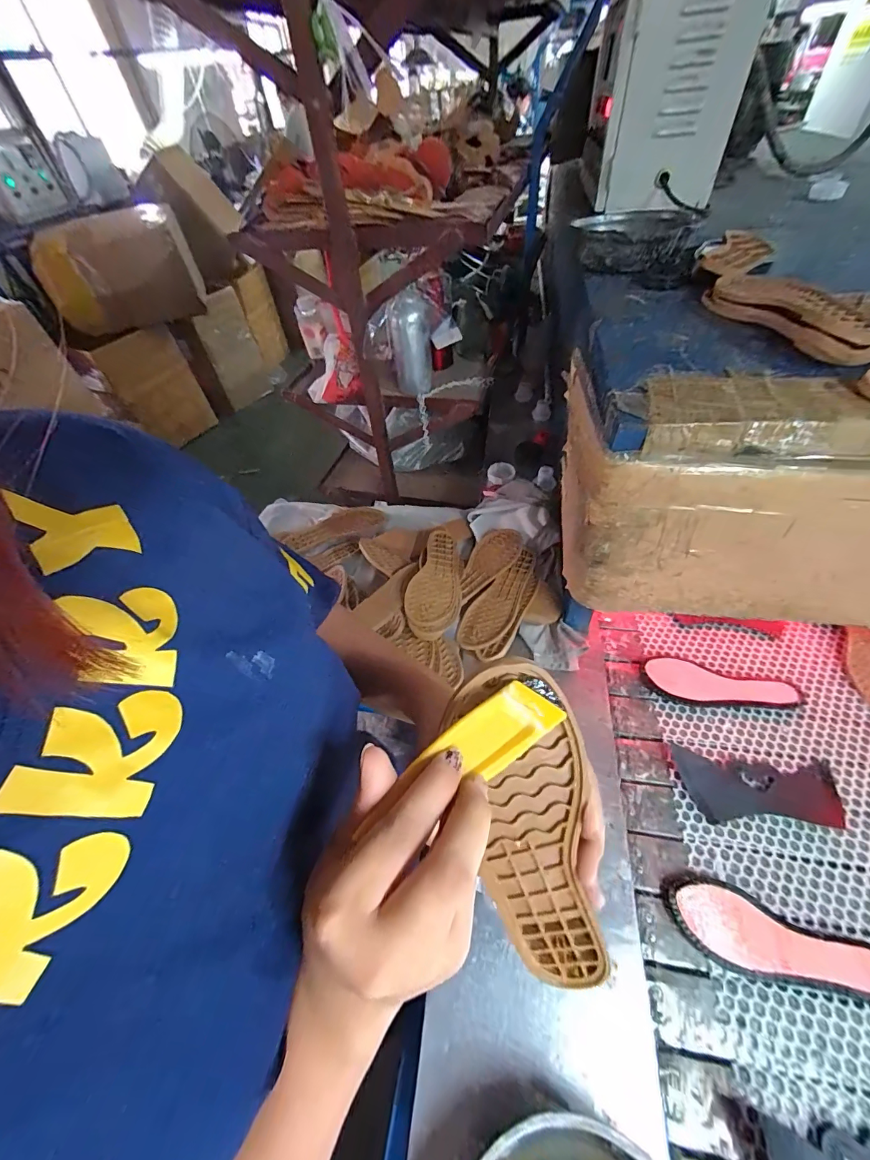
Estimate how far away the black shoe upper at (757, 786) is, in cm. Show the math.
Opposite edges: (680, 781), (842, 801)
Physical size ≈ 22.6 cm
Size in pixels = sqrt((842 - 680)^2 + (801 - 781)^2) = 163 px
Focal length ≈ 410 px
Depth = focal length * physical size / size in pixels = 410 * 22.6 / 163 = 56.8 cm
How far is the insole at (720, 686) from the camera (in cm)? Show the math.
Opposite edges: (643, 668), (800, 703)
Physical size ≈ 26.1 cm
Size in pixels = sqrt((800 - 643)^2 + (703 - 668)^2) = 161 px
Depth = focal length * physical size / size in pixels = 410 * 26.1 / 161 = 66.5 cm
